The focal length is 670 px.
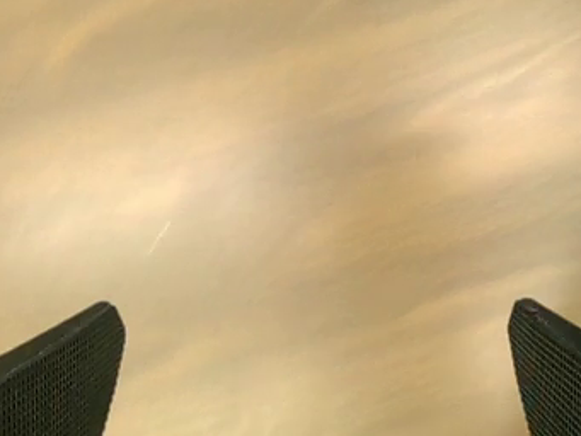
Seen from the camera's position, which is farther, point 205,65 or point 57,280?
point 57,280

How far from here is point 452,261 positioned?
11.39 inches

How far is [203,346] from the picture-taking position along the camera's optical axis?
314 millimetres

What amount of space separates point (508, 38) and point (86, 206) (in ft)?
0.665

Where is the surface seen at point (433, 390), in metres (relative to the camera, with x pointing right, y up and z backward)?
(0.065, -0.078, -0.297)

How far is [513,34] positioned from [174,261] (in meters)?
0.179

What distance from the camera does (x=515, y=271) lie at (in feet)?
0.934

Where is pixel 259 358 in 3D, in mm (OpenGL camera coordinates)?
(-14, -65, -310)

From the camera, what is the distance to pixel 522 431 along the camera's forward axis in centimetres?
29.2

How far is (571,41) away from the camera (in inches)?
10.65

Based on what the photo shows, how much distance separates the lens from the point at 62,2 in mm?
308

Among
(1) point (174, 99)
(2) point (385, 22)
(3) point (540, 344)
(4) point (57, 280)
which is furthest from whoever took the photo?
(4) point (57, 280)

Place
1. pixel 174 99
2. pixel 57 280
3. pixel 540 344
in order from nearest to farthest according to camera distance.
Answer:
pixel 540 344 < pixel 174 99 < pixel 57 280

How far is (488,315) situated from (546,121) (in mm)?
87

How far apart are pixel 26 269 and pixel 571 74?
10.33 inches

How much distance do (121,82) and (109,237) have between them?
0.233ft

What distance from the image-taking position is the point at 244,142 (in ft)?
0.984

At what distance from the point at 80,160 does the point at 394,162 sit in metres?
0.143

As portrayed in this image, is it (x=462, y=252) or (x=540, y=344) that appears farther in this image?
(x=462, y=252)

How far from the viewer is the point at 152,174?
0.309m

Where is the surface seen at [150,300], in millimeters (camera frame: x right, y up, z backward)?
(-65, -39, -316)

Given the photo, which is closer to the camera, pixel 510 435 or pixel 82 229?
pixel 510 435

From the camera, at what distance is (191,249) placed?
0.310m
